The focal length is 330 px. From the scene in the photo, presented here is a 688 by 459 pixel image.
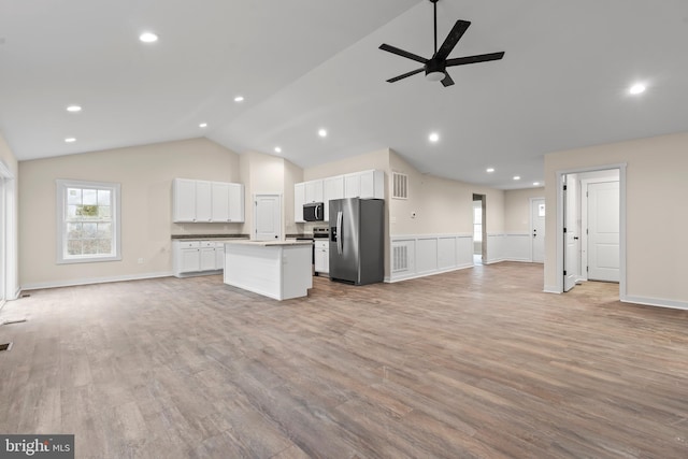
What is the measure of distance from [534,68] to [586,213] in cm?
469

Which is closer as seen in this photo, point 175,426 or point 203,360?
point 175,426

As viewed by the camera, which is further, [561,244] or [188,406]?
[561,244]

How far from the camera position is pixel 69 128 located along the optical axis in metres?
4.84

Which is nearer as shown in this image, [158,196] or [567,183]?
[567,183]

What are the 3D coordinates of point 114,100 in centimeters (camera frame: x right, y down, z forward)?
(-289, -163, 416)

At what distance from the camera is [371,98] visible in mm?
5125

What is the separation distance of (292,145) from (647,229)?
21.9 feet

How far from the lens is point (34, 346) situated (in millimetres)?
3178

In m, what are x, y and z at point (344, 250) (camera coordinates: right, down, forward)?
(0.01, 0.43, 6.62)

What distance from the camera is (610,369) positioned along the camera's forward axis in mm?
2621

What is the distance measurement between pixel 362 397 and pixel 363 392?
0.06m

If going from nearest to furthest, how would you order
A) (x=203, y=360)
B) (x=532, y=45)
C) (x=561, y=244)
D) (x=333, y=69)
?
(x=203, y=360)
(x=532, y=45)
(x=333, y=69)
(x=561, y=244)

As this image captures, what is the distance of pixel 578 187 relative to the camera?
6949 mm

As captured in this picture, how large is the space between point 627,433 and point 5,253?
25.7ft

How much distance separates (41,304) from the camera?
497 cm

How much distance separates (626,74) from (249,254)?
5.69m

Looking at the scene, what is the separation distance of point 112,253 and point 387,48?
717cm

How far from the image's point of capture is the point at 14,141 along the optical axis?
16.0 feet

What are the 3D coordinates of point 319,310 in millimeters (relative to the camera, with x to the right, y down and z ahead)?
(-331, 1103, 4516)

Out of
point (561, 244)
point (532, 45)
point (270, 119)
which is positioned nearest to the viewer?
point (532, 45)

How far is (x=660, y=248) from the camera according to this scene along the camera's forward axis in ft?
15.4

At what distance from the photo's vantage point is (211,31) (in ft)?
10.2
